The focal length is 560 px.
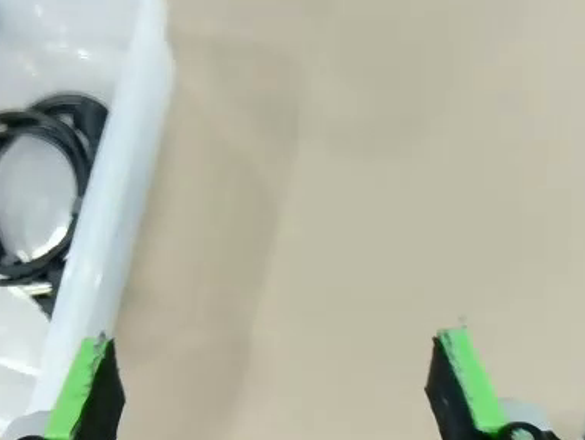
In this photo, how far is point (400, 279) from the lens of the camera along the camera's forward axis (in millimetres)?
402

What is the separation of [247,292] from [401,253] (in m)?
0.12

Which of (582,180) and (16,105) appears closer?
(582,180)

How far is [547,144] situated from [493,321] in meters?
0.15

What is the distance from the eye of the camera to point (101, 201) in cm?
32.6

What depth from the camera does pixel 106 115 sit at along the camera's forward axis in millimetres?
427

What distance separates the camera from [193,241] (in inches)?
16.79

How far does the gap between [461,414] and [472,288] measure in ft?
0.97

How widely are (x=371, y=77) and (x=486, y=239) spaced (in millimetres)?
158

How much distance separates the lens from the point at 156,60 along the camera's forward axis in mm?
374

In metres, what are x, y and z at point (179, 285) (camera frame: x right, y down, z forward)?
(-0.087, 0.051, 0.420)

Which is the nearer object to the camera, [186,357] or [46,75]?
[186,357]

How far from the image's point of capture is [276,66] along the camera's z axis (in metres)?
0.45

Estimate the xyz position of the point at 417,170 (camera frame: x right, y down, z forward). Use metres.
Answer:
(0.096, -0.038, 0.418)

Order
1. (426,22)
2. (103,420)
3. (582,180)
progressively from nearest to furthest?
(103,420) < (582,180) < (426,22)

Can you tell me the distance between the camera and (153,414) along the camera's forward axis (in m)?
0.40

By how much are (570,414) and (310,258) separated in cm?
23.3

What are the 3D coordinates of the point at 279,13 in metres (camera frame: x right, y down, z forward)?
(-0.011, -0.180, 0.460)

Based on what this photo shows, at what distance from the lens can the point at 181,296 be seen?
418mm

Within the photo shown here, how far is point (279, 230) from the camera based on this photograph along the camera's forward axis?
420 mm

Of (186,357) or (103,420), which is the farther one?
(186,357)

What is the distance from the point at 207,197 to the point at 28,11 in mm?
225

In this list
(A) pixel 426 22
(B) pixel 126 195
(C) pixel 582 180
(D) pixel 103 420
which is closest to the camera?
(D) pixel 103 420
